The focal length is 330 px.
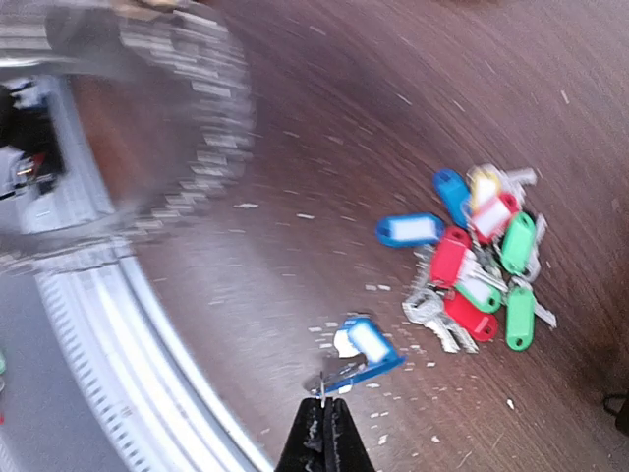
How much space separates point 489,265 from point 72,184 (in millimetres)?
454

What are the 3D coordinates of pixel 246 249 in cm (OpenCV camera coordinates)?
(-6.0, 1.3, 27.0)

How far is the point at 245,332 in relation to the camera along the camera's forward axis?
258 mm

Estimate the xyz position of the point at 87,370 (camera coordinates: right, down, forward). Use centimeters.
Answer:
(-25.1, 14.9, 28.2)

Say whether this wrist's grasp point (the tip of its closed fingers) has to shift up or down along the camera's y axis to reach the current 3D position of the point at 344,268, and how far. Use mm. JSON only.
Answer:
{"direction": "up", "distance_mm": 28}

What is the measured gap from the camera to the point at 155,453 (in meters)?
0.253

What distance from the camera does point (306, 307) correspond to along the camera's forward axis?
252mm

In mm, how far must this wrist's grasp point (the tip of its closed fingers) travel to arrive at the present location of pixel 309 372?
160

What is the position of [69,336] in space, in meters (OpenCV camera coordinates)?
(-0.285, 0.118, 0.295)

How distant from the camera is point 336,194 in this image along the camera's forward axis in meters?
0.262

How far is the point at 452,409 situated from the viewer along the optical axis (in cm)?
21.5

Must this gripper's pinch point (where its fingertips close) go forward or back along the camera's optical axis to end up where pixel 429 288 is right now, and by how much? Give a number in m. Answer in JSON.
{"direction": "forward", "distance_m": 0.139}

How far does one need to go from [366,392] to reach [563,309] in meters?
0.169

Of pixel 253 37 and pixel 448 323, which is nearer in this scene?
pixel 448 323

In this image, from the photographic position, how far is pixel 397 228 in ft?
0.799

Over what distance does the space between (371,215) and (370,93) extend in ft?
0.359

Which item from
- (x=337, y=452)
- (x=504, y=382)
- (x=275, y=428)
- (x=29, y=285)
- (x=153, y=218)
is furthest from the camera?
(x=29, y=285)

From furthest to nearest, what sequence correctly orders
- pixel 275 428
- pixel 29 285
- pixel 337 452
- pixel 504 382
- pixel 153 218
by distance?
pixel 29 285
pixel 153 218
pixel 275 428
pixel 504 382
pixel 337 452

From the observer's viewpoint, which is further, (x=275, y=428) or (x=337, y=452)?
(x=275, y=428)

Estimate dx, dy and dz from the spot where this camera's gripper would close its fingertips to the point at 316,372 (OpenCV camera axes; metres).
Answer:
(-0.003, 0.052, 0.149)

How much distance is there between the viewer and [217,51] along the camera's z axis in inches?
12.46

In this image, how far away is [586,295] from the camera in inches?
8.10

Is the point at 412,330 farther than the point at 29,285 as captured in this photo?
No

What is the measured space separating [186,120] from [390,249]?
0.769ft

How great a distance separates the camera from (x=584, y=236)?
0.214 m

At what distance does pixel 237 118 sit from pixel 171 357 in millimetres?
229

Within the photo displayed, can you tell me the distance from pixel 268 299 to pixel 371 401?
114 mm
